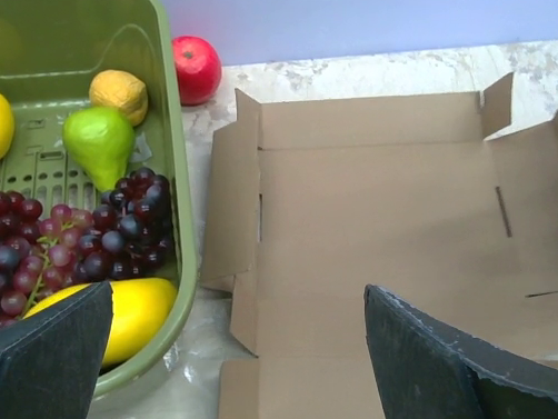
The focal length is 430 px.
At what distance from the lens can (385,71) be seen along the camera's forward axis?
62.7 cm

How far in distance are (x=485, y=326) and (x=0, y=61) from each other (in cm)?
56.1

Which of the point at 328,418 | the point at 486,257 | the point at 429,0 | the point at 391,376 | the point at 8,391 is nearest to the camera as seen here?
the point at 8,391

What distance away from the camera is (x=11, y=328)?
98 millimetres

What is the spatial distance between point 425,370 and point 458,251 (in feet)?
1.29

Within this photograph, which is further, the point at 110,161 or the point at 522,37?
the point at 522,37

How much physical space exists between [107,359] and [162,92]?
231 mm

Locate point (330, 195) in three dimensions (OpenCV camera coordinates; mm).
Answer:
(56, -16, 482)

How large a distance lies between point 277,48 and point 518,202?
35.7 centimetres

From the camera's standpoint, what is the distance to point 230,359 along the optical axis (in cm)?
39.3

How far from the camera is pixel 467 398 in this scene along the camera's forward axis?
0.08 metres

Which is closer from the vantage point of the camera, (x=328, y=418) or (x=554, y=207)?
(x=328, y=418)

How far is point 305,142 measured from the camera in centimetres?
51.4

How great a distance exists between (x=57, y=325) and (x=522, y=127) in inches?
25.20

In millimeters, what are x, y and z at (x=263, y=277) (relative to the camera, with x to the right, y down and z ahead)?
(-15, 68, 433)

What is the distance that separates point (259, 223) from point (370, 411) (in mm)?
208

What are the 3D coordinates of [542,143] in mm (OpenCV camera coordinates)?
(300, -74, 504)

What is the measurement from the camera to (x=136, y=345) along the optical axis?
0.973ft

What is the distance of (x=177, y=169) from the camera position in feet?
0.96

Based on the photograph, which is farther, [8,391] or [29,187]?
[29,187]

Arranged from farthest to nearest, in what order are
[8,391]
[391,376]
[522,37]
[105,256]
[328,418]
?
[522,37] → [328,418] → [105,256] → [391,376] → [8,391]

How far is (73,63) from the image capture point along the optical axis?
46.7 cm

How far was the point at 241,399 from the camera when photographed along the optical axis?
37.4cm
